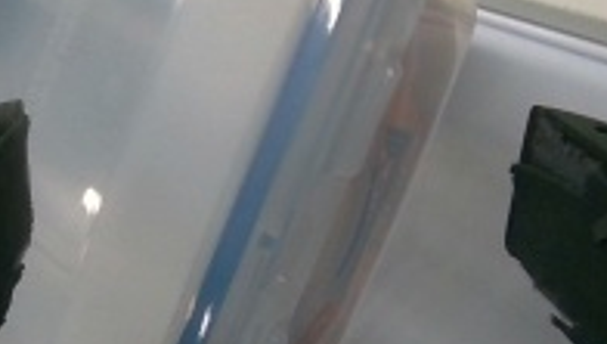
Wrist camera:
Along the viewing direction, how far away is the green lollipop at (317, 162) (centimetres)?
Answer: no green lollipop in view
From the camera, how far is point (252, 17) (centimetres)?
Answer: approx. 11.1cm
